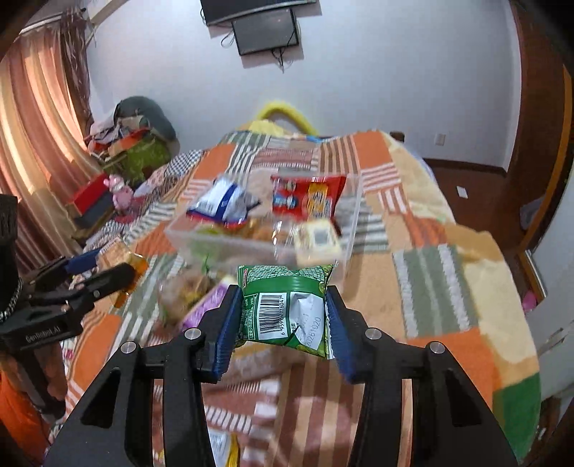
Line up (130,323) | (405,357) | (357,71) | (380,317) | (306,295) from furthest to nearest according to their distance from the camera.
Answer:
(357,71)
(130,323)
(380,317)
(306,295)
(405,357)

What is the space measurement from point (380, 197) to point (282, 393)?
46.1cm

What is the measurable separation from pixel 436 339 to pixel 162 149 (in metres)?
1.961

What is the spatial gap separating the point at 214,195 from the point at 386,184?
41.5 centimetres

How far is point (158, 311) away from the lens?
285 millimetres

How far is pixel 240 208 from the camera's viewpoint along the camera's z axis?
311 millimetres

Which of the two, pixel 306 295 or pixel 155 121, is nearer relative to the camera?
pixel 306 295

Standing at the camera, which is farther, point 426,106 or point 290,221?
point 426,106

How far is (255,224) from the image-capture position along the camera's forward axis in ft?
0.995

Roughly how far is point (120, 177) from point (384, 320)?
4.017 feet

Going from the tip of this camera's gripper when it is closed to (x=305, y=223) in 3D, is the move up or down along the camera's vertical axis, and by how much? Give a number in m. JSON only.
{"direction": "up", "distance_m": 0.056}

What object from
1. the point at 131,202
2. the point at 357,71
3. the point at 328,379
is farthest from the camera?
the point at 357,71

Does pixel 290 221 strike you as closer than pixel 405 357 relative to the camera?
No

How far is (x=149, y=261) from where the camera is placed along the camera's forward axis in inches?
14.40

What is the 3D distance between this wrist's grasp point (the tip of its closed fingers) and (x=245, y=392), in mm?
125

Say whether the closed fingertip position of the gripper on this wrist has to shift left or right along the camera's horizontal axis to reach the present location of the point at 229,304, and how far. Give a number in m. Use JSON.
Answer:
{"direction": "left", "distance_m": 0.024}

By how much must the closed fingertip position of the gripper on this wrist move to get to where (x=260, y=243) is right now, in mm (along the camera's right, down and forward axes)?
(-22, -31, 105)

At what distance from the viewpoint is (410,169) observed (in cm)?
48.4

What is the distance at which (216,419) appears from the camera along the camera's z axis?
15.3 centimetres

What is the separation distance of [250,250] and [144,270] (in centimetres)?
12.3

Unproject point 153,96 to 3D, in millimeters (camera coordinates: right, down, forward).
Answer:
(-1032, -1157, 1307)

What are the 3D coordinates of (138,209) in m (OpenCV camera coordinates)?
(-0.680, -0.138, 0.898)

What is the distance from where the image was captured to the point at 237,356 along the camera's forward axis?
0.173m

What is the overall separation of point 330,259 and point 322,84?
4.712 ft

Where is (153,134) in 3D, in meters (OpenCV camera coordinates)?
(-1.024, -0.833, 1.424)

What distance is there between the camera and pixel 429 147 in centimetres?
135.4

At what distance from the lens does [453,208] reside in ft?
3.566
